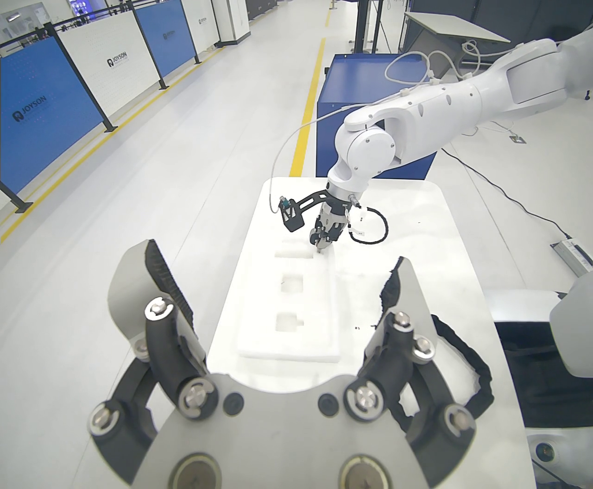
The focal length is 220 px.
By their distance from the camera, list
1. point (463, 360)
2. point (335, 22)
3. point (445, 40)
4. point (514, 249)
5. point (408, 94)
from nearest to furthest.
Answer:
point (408, 94)
point (463, 360)
point (514, 249)
point (445, 40)
point (335, 22)

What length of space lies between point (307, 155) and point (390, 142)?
1745 mm

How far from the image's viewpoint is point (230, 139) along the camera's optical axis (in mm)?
2252

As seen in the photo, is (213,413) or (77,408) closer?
(213,413)

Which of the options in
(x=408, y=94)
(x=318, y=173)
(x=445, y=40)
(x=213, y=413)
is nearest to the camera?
(x=213, y=413)

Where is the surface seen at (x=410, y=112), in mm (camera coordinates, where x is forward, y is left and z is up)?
(314, -186, 200)

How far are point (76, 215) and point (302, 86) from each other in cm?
300.2

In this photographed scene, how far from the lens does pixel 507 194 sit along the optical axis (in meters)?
1.49

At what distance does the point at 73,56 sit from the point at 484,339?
3994mm

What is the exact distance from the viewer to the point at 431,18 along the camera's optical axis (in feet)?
6.53

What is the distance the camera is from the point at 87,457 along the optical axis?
80.0 centimetres

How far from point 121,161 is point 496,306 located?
303.9cm

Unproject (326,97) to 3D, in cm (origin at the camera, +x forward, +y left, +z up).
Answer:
(71.7, -14.3, 49.7)

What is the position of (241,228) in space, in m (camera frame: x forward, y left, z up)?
(1.505, 0.289, 0.138)

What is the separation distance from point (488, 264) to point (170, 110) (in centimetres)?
374.5

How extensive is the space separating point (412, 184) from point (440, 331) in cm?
50.1

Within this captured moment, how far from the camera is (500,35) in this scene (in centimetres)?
251.1

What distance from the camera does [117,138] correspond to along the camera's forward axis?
258.5 cm

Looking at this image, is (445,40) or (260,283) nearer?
(260,283)

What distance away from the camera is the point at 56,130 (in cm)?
220.8

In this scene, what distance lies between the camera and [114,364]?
1.03 m

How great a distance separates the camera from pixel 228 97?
9.661ft
